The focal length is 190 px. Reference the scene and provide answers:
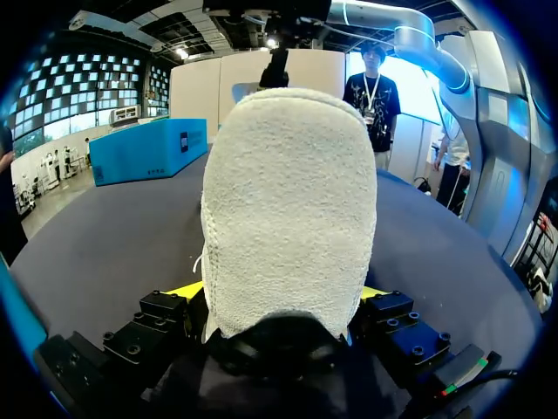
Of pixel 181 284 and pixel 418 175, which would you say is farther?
pixel 418 175

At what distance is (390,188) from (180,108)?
2739 millimetres

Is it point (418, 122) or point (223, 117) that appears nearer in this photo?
point (418, 122)

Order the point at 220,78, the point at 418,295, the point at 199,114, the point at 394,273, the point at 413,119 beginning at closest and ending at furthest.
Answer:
the point at 418,295 < the point at 394,273 < the point at 413,119 < the point at 220,78 < the point at 199,114

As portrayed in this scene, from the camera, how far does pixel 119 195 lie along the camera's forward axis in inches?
11.19

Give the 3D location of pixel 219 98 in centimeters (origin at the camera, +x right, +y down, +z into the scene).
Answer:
(-75.8, -150.9, 198.1)

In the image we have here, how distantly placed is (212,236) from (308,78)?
231.8 centimetres

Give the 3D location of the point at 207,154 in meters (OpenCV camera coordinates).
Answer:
(-0.258, -0.219, 0.628)

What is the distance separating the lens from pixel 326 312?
0.061 meters

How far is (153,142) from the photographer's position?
33.1cm

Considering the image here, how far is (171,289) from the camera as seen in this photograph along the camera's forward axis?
12.3 cm

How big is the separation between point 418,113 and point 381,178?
1.651 metres

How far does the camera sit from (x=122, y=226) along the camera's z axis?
192 millimetres

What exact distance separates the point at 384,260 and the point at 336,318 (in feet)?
0.436

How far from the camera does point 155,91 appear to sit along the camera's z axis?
332.5 centimetres

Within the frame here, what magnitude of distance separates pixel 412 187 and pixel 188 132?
65.7 cm

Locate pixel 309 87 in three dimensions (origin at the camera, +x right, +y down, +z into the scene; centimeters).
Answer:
(38.0, -146.9, 176.2)

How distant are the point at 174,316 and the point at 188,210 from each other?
20.7cm

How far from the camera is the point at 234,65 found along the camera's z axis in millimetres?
1745

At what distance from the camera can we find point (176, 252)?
0.534 feet

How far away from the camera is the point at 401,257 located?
0.547 ft

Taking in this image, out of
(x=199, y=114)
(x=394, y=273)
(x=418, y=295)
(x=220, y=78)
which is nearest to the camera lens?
(x=418, y=295)
